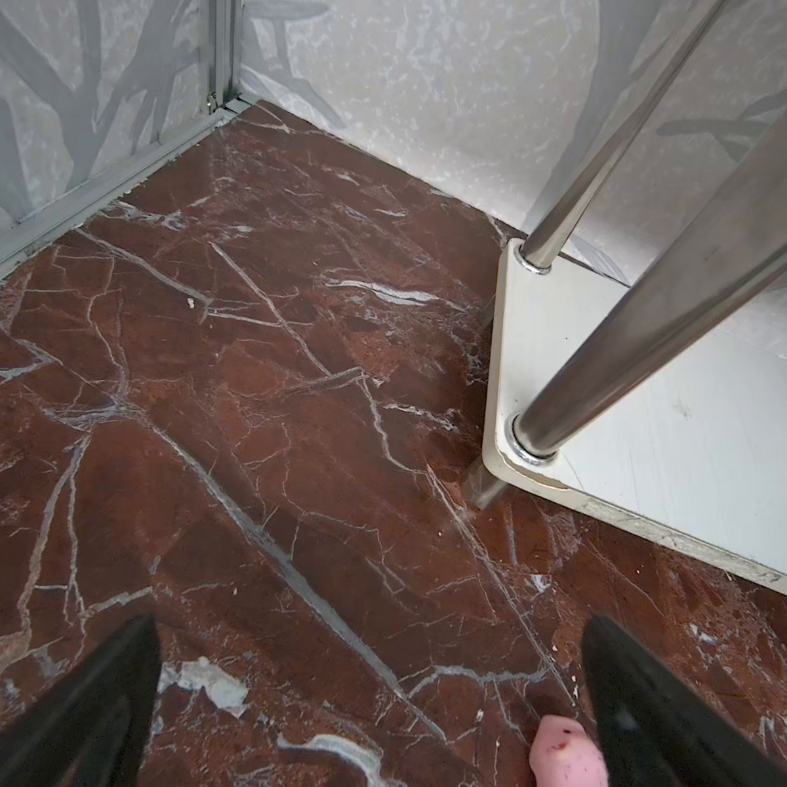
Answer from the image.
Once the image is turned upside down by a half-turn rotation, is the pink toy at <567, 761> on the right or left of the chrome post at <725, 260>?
Right.
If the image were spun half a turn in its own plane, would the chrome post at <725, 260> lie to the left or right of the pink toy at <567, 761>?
Left.
